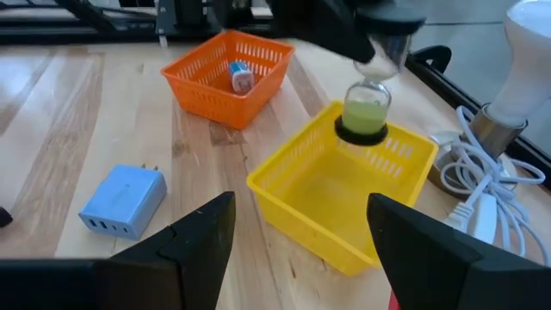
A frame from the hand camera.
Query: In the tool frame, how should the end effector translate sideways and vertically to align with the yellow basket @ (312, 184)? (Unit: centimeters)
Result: 2.7 to the right, 7.2 down
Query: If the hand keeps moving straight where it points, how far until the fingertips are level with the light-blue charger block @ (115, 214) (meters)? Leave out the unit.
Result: 0.091
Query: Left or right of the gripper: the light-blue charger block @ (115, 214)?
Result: left
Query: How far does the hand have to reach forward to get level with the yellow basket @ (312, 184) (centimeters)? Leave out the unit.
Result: 16.2
